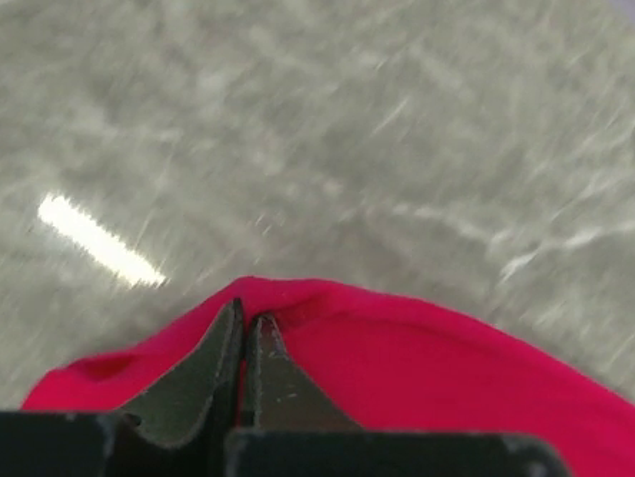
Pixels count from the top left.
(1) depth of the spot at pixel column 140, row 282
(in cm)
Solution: In camera coordinates, the spot at pixel column 140, row 282 has a depth of 22.9 cm.
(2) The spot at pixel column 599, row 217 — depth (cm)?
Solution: The estimated depth of the spot at pixel column 599, row 217 from the camera is 30.2 cm.
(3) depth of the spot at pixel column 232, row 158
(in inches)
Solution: The spot at pixel column 232, row 158 lies at roughly 9.7 in from the camera.
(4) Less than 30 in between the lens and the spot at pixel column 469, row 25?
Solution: yep
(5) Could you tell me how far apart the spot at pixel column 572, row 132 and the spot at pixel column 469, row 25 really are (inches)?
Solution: The segment joining the spot at pixel column 572, row 132 and the spot at pixel column 469, row 25 has a length of 3.1 in.
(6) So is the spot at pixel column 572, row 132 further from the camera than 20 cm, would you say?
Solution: yep
